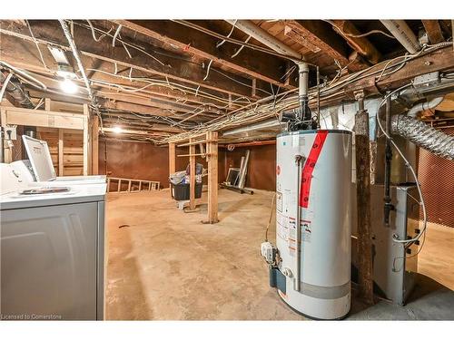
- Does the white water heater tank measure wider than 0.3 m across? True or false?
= True.
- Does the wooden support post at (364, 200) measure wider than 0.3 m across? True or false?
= False.
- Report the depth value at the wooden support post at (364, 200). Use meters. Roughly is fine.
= 2.1
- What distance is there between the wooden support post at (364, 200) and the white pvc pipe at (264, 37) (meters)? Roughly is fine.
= 1.6
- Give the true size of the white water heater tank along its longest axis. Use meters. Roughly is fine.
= 1.5
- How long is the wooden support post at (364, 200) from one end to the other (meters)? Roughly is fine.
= 1.9
